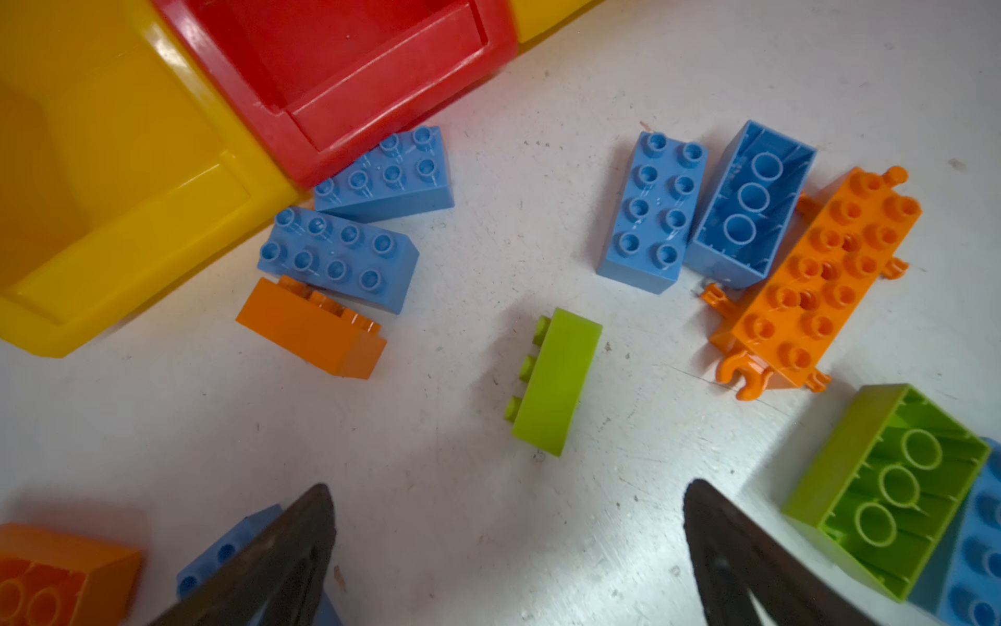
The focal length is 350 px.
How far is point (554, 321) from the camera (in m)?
0.135
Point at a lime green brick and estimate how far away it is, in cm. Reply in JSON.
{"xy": [877, 496], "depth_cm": 12.7}
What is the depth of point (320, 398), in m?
0.163
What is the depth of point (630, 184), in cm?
15.9
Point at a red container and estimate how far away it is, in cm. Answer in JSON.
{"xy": [328, 85], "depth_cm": 14.6}
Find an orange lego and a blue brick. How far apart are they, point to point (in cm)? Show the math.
Orange lego: at (290, 314), depth ≈ 14.1 cm
Blue brick: at (759, 177), depth ≈ 15.3 cm
Difference across the image ≈ 20.6 cm
Depth difference = 15.3 − 14.1 = 1.2 cm
Straight-line distance = √(difference across the image² + depth difference²) = √(20.6² + 1.2²) = 20.6 cm
